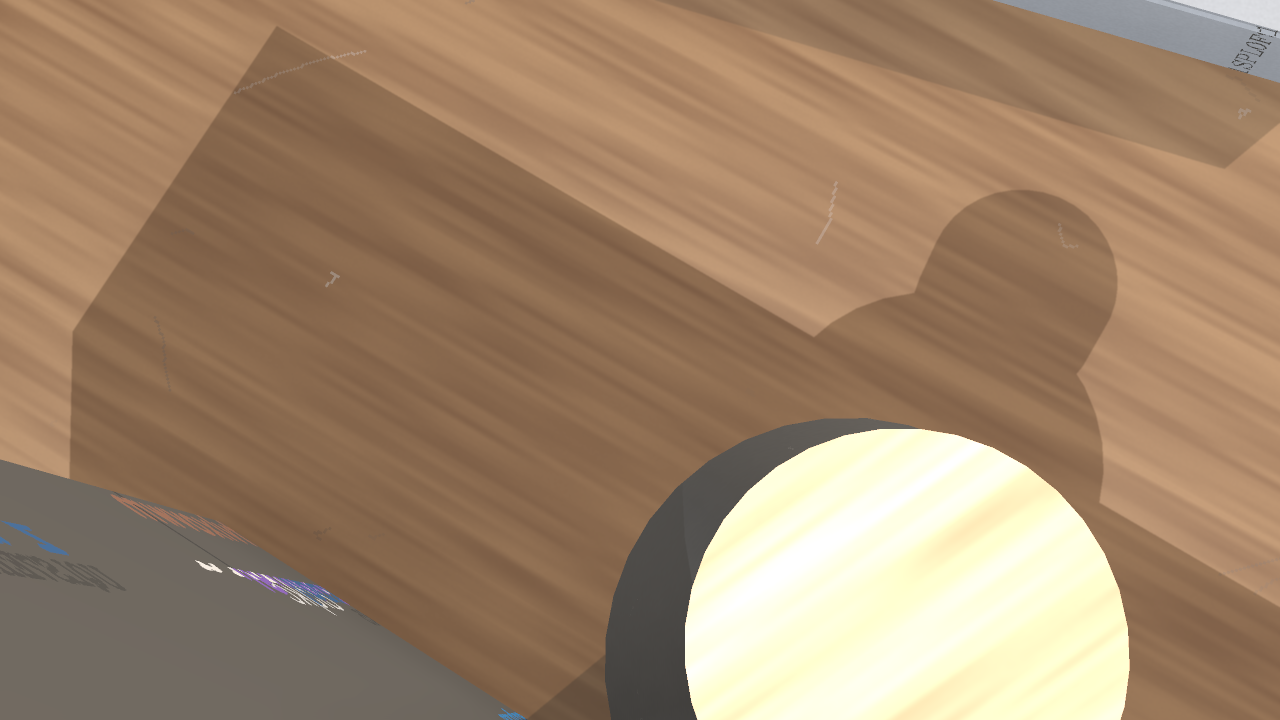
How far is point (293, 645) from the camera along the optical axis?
0.252 m

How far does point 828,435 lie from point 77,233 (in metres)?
0.227

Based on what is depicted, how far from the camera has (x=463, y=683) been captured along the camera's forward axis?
0.337 m

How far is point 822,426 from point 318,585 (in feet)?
0.569

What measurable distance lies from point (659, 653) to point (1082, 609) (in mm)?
77

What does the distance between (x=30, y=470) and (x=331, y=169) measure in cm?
12.4

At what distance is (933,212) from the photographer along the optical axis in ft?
1.172

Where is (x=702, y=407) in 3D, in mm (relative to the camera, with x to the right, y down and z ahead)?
(13, 10, 354)

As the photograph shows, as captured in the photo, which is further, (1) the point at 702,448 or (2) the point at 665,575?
(1) the point at 702,448

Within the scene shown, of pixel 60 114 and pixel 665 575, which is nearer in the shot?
pixel 665 575

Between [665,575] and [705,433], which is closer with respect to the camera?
[665,575]

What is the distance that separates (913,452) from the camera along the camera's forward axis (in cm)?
11.8

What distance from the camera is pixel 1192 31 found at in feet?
1.139

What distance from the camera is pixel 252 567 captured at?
12.36 inches

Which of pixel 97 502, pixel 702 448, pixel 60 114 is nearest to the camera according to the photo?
pixel 97 502

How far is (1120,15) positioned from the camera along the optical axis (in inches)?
13.83

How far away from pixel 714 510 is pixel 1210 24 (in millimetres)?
203

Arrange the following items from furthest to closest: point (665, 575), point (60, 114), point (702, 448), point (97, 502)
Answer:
point (60, 114)
point (702, 448)
point (97, 502)
point (665, 575)

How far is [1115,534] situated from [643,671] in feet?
0.584

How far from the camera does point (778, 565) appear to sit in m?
0.117

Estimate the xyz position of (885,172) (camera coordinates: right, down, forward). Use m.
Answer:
(0.052, -0.040, 0.360)

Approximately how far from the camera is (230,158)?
372 mm

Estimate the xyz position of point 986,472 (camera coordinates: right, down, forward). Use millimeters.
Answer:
(24, 8, 117)
